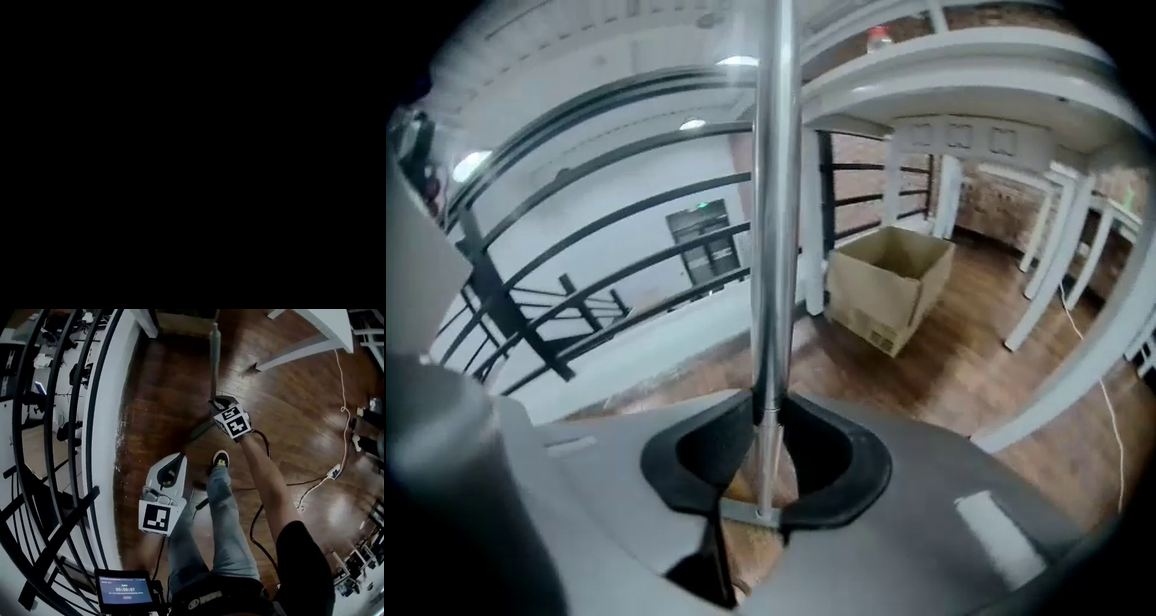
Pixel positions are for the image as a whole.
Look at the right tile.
Need to know the nearer one: the surface at column 722, row 325 or the cardboard box at column 891, row 286.

cardboard box at column 891, row 286

Of the surface at column 930, row 368 and the surface at column 774, row 233, which sits deeper in the scene?

surface at column 930, row 368

The surface at column 781, row 359 is how far from the camera in centimetres? Just the number.

9

Please report the distance between the lens and the surface at column 610, row 277. Report lengths in centimetres. Just the number.

47

I'd like the distance from the camera to the surface at column 917, row 236. Report lengths in centimetres. Just the number.

58

